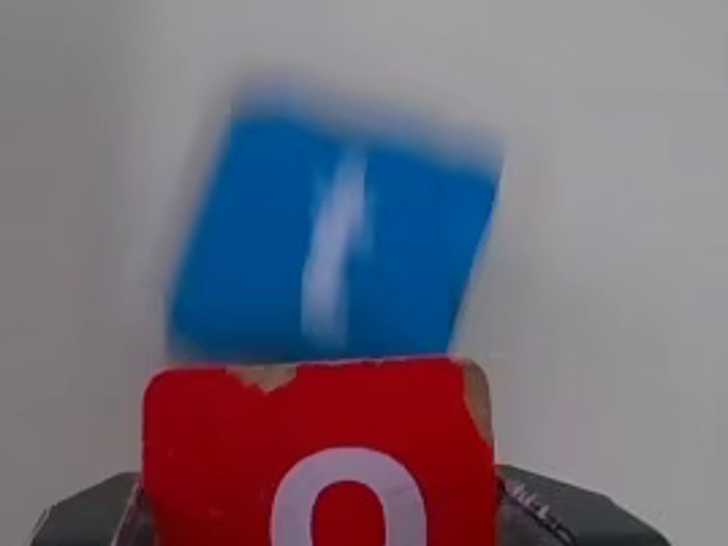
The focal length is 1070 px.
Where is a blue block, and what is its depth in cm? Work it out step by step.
Location: (335, 240)
Endpoints: (199, 216), (464, 286)
Apparent size = √((464 − 199)² + (286 − 216)²) = 274 px
Real size ≈ 3.0 cm
Depth = focal length × real size / apparent size = 1070 × 3.0 / 274 = 11.7 cm
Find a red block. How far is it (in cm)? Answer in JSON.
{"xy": [324, 493], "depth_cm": 9.4}
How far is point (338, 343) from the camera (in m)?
0.116
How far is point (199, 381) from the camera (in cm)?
9.7
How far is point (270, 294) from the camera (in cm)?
11.6
